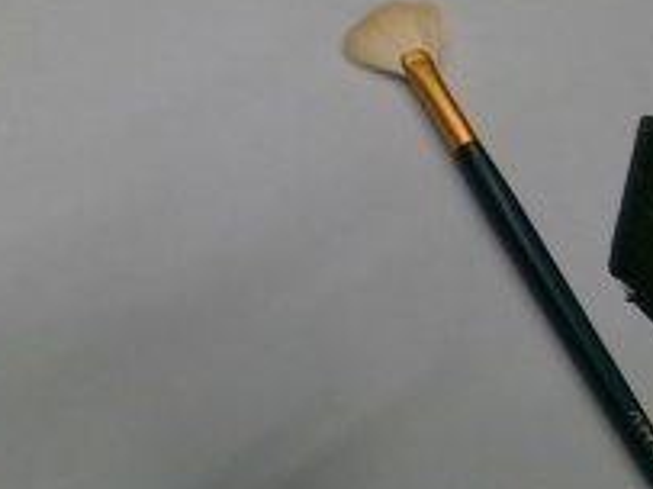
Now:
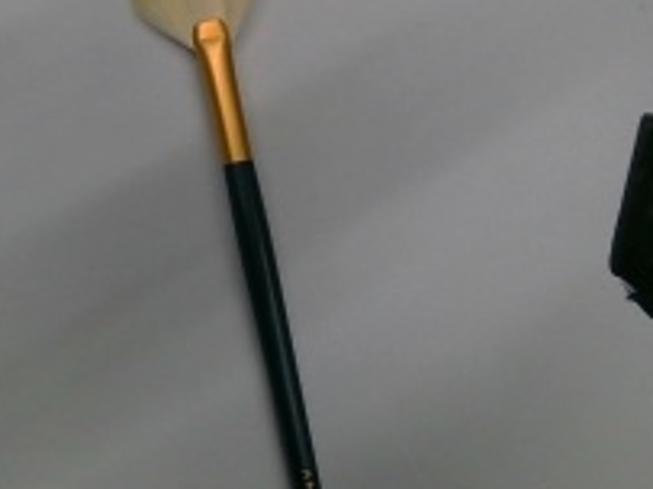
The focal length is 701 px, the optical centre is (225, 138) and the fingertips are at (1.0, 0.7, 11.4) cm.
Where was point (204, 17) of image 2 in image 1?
[408, 50]
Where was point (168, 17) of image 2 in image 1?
[378, 55]
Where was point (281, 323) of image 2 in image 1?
[546, 266]
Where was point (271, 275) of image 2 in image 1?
[520, 223]
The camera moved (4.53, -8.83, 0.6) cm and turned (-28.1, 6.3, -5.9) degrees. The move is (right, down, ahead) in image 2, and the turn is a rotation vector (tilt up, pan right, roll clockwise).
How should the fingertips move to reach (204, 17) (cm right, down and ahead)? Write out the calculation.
Same point in image 1: (408, 50)
Lens distortion: small
With the camera's turn undone = (408, 50) rotated by (28.1, -6.3, 5.9) degrees = (384, -328)
Parallax in y = -328 - 17 = -345 px
Pixels from centre = -328 - 138 = -466 px
Depth = (focal length · move down - pixels from centre · move ahead) / parallax = (701 · (-8.83) - (-466) · 0.6) / (-345) = (-6189.83 - (-279.6)) / (-345) = -5910.23 / (-345) = 17.1 cm
Right of the camera = (x - centre x) · depth / focal length = (204 - 225) · 17.1 / 701 = -0.5 cm
Down from the camera = (y - centre y) · depth / focal length = (17 - 138) · 17.1 / 701 = -3.0 cm
Offset = (right, down, depth) - fingertips = (-0.5, -3.0, 17.1) - (1.0, 0.7, 11.4) = (-1.5, -3.7, 5.7) cm
Would closing now pinch that exact spot? no
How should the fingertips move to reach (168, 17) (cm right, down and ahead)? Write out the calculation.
Same point in image 1: (378, 55)
Lens distortion: small
With the camera's turn undone = (378, 55) rotated by (28.1, -6.3, 5.9) degrees = (349, -326)
Parallax in y = -326 - 17 = -343 px
Pixels from centre = -326 - 138 = -464 px
Depth = (focal length · move down - pixels from centre · move ahead) / parallax = (701 · (-8.83) - (-464) · 0.6) / (-343) = (-6189.83 - (-278.4)) / (-343) = -5911.43 / (-343) = 17.2 cm
Right of the camera = (x - centre x) · depth / focal length = (168 - 225) · 17.2 / 701 = -1.4 cm
Down from the camera = (y - centre y) · depth / focal length = (17 - 138) · 17.2 / 701 = -3.0 cm
Offset = (right, down, depth) - fingertips = (-1.4, -3.0, 17.2) - (1.0, 0.7, 11.4) = (-2.4, -3.7, 5.8) cm
Would closing now pinch that exact spot? no
